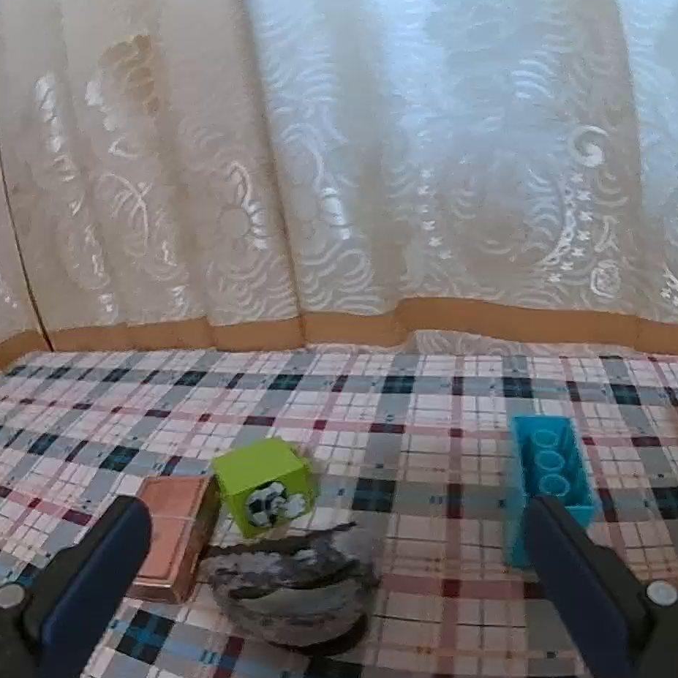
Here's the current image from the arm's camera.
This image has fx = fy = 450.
check: width of the green block at (248,473) < 3 centimeters? (yes/no)
No.
Tell me the distance between the camera and the green block at (248,473). (in cm) Reply in plain English.
The green block at (248,473) is at a depth of 20.4 centimeters.
